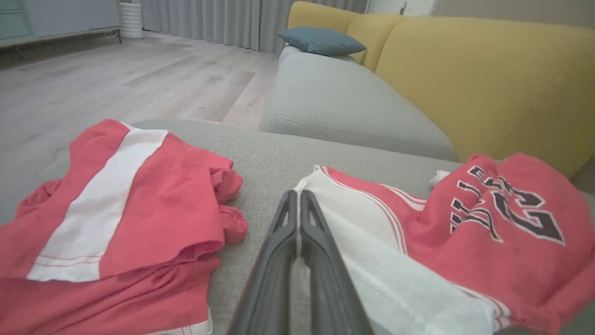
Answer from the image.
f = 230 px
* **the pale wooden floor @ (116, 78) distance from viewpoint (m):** 1.47
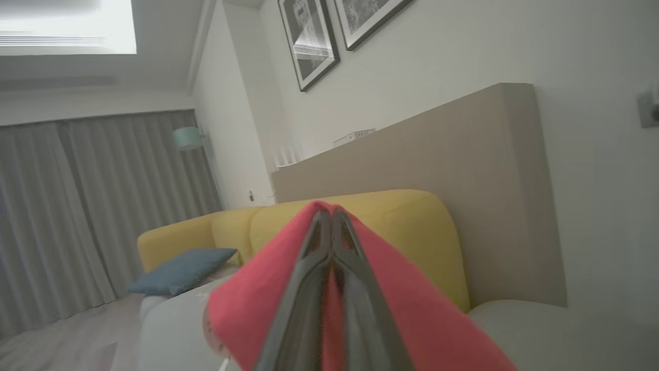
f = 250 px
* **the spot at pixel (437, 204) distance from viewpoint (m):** 0.71
